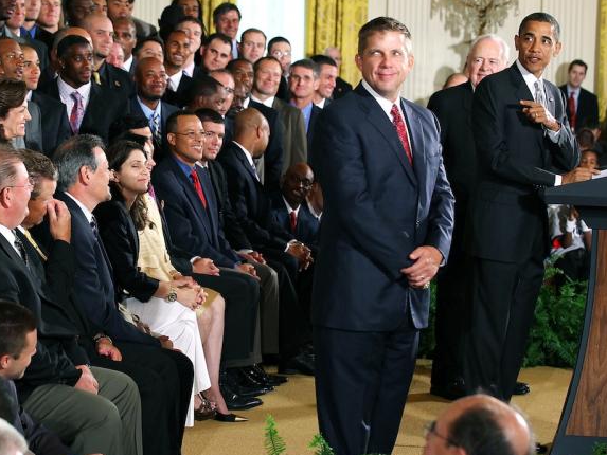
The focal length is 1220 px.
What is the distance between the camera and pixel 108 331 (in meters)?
4.92

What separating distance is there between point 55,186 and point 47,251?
0.26 meters

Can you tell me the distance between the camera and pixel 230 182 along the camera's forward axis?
7.13 meters

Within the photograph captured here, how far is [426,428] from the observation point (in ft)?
8.03

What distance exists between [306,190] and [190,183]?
4.02 feet

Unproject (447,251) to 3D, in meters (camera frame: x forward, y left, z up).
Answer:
(4.15, -0.49, -0.08)

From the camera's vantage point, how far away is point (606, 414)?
15.4 ft

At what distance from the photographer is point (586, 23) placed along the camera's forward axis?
14.0 meters

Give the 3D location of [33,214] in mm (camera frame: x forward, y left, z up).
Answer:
(4537, 1007, 49)

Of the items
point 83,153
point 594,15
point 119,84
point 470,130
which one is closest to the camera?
point 83,153

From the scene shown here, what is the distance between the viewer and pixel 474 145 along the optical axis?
613 cm

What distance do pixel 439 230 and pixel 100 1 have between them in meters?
5.17

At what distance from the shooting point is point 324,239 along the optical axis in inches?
164

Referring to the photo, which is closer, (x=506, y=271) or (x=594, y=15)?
(x=506, y=271)

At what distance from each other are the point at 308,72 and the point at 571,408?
4708 millimetres

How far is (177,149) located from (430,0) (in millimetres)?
8055

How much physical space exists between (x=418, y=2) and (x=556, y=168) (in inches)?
354

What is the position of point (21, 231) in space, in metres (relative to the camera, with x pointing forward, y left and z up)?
(4.41, 1.02, -0.01)

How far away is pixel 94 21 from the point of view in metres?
7.59

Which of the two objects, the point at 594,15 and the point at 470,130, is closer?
the point at 470,130

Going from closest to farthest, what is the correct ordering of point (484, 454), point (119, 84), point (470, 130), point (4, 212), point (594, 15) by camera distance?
point (484, 454) < point (4, 212) < point (470, 130) < point (119, 84) < point (594, 15)

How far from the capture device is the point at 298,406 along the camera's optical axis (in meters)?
5.98
